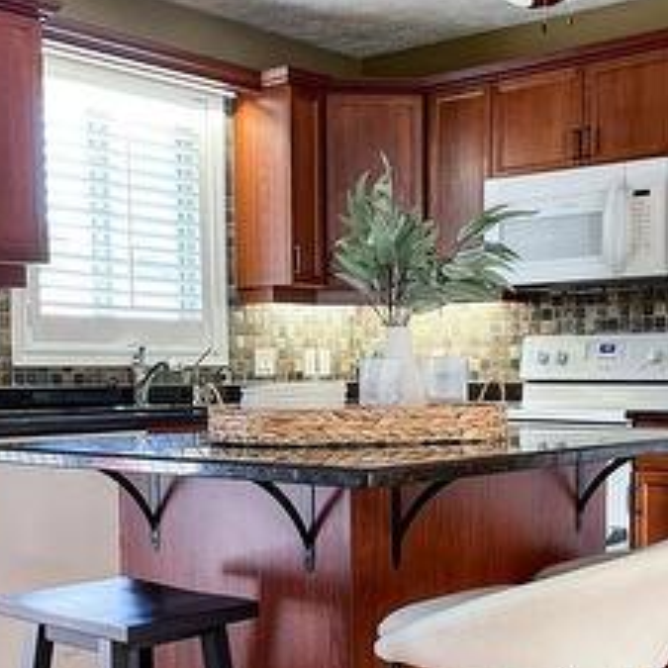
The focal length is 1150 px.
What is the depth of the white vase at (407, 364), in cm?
233.8
